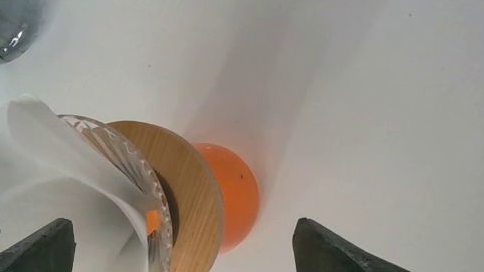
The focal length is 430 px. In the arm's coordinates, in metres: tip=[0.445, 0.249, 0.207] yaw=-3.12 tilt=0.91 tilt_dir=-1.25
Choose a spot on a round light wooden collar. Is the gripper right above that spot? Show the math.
Round light wooden collar: at (180, 166)
Where the gripper would land: (276, 188)
Gap right in the picture ≈ -0.025 m
Gap up in the picture ≈ 0.020 m
Picture right, in the arm's axes = (cos(yaw), sin(yaw)) = (cos(-3.12), sin(-3.12)) = (-1.000, -0.022)
Picture up, in the arm's axes = (-sin(yaw), cos(yaw)) = (0.022, -1.000)
Move = gap right · picture right + gap up · picture up = -0.025 · (-1.000, -0.022) + 0.020 · (0.022, -1.000) = (0.025, -0.019) m
Target = tip + move = (0.445, 0.249) + (0.025, -0.019) = (0.470, 0.230) m
Distance to move = √(0.025² + (-0.019)²) = 0.031 m
Lined up (within 0.02 m)? 0.031 ≥ 0.02, so no
